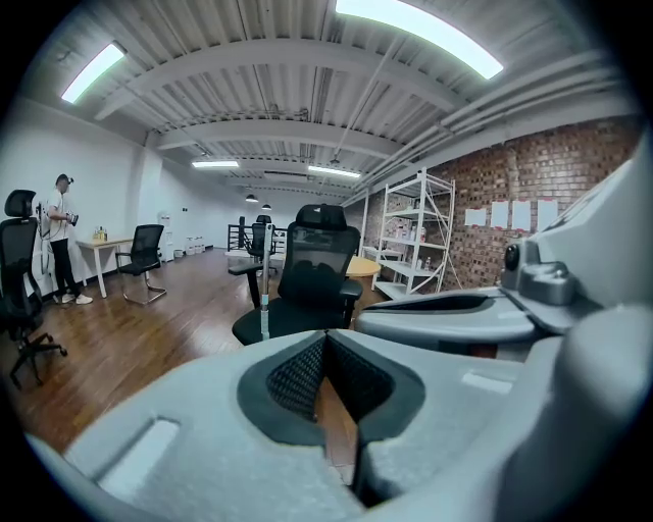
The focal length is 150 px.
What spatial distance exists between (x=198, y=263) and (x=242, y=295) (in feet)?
7.03

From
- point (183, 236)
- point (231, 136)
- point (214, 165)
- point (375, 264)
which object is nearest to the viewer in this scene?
point (375, 264)

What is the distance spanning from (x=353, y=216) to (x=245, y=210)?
14.012ft

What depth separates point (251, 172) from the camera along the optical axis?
181.34 inches

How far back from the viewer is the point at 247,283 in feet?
7.98

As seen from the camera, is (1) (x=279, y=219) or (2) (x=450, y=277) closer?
(2) (x=450, y=277)

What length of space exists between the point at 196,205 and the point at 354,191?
525.0 cm

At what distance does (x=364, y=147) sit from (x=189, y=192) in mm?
4634

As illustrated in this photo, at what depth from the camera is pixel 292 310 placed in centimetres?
88.8

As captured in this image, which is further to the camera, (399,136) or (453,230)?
(399,136)

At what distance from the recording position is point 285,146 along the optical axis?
308.2 centimetres

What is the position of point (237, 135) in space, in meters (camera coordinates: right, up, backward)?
(-1.545, 2.152, -2.022)

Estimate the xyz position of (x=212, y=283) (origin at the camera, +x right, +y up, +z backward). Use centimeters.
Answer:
(-185.9, -41.9, -217.5)

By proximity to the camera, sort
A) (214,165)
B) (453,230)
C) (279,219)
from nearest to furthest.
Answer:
(453,230), (214,165), (279,219)

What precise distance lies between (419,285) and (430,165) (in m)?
2.07

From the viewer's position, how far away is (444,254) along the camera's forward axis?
185.9 centimetres

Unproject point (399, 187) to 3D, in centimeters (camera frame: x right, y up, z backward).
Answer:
(113.7, 111.3, -213.4)

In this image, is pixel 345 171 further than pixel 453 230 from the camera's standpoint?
Yes

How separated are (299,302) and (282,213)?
5.06 metres

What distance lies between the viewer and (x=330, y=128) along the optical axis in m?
2.21

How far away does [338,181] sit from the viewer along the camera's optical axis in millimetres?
4956

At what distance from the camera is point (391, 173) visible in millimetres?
3390

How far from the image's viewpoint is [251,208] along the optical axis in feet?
17.35
